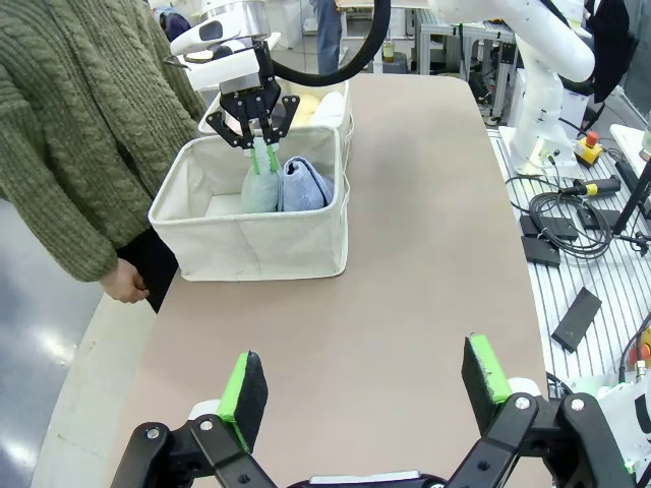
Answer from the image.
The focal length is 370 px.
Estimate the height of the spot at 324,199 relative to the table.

roughly 11.6 cm

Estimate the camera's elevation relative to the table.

roughly 47.4 cm

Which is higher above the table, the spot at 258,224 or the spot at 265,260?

the spot at 258,224

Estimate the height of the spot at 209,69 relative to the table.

roughly 32.6 cm

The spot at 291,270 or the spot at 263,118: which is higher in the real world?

the spot at 263,118

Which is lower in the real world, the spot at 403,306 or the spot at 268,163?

the spot at 403,306

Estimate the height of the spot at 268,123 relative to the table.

roughly 22.9 cm

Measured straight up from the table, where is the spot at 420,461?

roughly 0.0 cm

